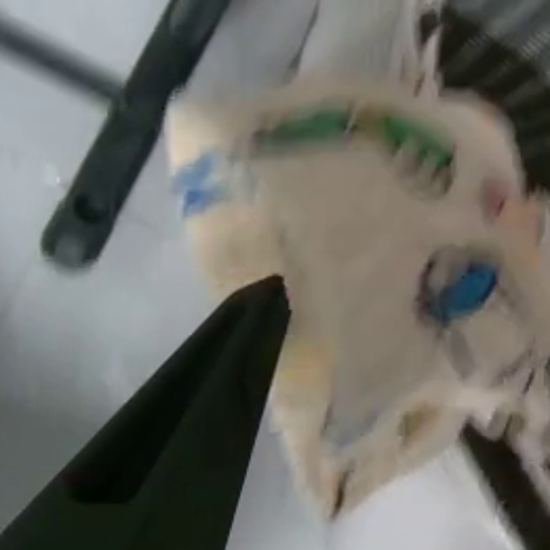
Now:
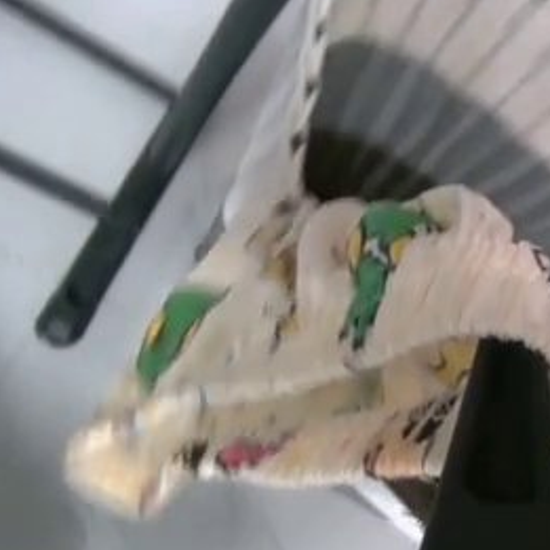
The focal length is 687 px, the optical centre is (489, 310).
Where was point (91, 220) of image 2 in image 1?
[102, 108]
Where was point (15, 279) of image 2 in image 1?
[12, 185]
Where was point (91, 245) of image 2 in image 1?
[104, 141]
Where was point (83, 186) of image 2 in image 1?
[89, 63]
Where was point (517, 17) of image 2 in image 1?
out of view
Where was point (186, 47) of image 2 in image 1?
out of view
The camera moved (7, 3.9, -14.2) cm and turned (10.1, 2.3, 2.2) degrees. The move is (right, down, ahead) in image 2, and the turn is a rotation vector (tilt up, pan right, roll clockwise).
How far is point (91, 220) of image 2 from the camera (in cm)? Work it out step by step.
Match in image 1: (102, 108)
Lens distortion: small
With the camera's turn undone = (102, 108) rotated by (-10.1, -2.3, -2.2) degrees = (73, 246)
Disparity in y = 246 - 220 = 26 px
Pixels from centre = 246 - 310 = -64 px
Depth = (focal length * move down - pixels from centre * move ahead) / disparity = (687 * 3.9 - (-64) * (-14.2)) / 26 = (2679.3 - 908.8) / 26 = 1770.5 / 26 = 68.1 cm
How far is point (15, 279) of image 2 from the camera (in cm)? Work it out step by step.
Match in image 1: (12, 185)
Lens distortion: too large to triangulate
Depth by eye ~ 63.7 cm
